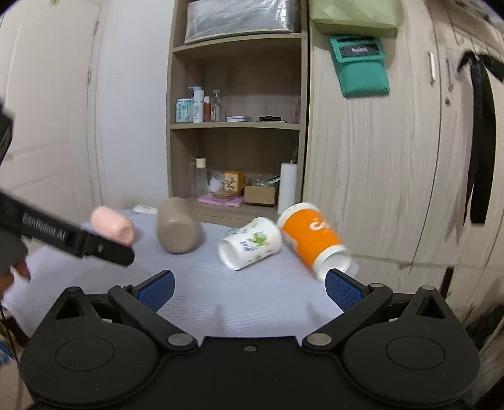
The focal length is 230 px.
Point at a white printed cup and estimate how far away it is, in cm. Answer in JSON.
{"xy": [250, 243], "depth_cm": 34.3}
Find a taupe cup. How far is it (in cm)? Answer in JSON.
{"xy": [178, 230], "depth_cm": 36.7}
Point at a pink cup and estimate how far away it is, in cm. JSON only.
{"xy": [113, 225], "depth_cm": 37.3}
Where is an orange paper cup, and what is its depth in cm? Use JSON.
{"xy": [312, 240], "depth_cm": 34.7}
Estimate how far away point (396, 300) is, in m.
0.08
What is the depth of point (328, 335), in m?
0.06
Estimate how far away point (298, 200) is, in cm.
72.8
